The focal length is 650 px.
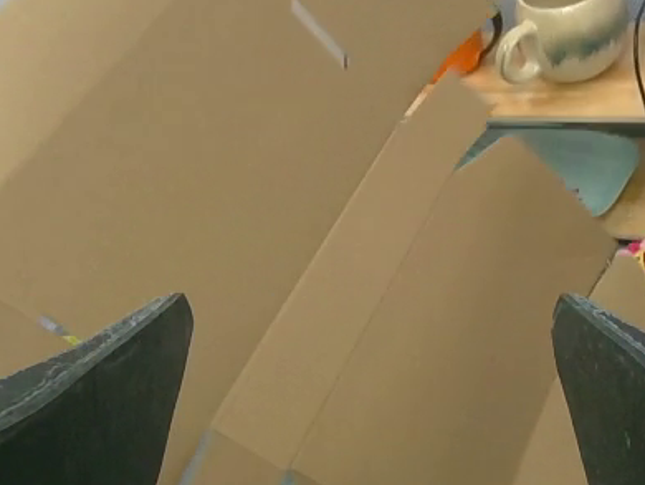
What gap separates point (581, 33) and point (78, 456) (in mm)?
548

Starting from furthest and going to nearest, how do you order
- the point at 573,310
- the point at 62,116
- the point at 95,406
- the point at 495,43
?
the point at 495,43 → the point at 62,116 → the point at 573,310 → the point at 95,406

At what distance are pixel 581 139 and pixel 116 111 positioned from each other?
57.8cm

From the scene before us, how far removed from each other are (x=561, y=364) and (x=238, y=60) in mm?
234

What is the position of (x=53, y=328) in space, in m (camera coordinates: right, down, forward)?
(-0.125, 0.040, 0.314)

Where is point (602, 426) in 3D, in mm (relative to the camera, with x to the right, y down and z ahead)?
(51, 34, 115)

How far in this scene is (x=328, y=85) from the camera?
1.103 feet

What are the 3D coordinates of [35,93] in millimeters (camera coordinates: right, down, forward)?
(-133, -70, 309)

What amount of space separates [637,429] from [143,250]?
25.8 cm

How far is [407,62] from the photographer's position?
13.72 inches

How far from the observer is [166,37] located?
31.1 cm

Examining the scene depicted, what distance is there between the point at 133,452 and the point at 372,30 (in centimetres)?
27.3

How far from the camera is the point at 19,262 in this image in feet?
1.019

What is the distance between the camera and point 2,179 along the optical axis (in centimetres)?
30.9

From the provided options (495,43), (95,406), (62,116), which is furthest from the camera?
(495,43)

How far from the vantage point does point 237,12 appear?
317mm

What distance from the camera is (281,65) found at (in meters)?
0.327

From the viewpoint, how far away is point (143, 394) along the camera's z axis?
125mm

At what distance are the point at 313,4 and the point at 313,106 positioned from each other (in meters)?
0.052

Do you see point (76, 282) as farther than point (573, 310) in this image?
Yes

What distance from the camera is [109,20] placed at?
30.7cm

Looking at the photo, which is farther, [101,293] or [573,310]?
[101,293]

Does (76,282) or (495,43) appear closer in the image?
(76,282)
